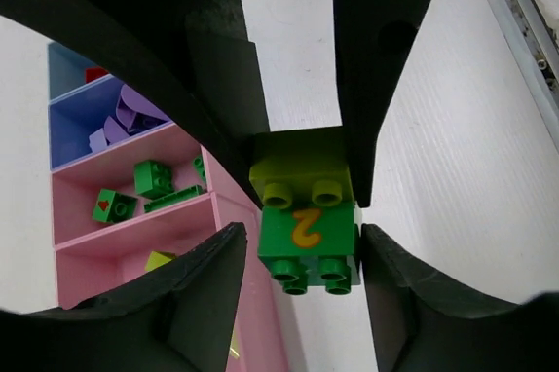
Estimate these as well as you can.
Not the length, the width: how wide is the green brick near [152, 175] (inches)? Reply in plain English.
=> 1.4 inches
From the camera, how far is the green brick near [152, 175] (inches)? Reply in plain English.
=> I'd estimate 14.4 inches.
